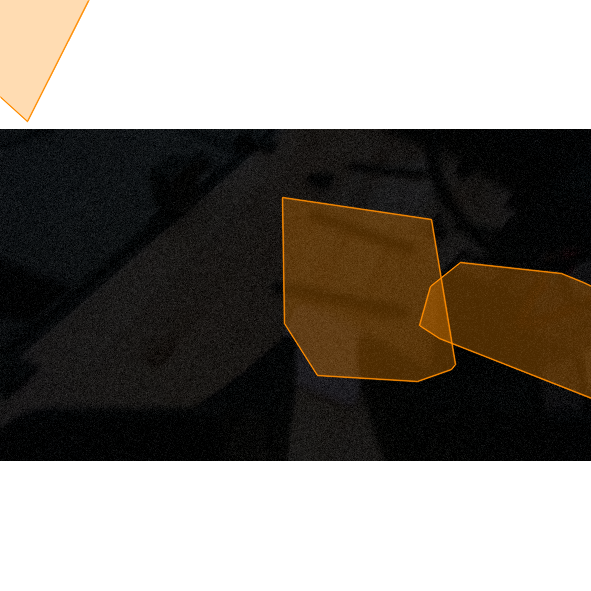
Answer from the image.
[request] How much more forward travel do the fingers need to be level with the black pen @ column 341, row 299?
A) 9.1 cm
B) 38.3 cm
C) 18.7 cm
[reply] C
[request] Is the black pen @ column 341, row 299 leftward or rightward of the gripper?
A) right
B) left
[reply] A
